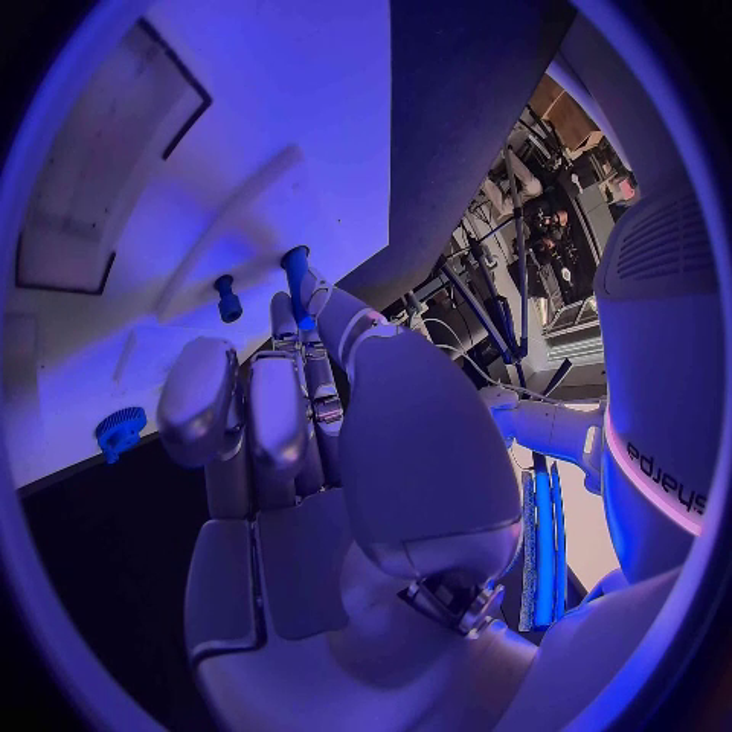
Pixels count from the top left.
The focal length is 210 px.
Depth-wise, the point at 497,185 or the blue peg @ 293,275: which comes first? the blue peg @ 293,275
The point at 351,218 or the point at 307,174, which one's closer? the point at 307,174
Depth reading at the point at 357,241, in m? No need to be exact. about 0.18 m
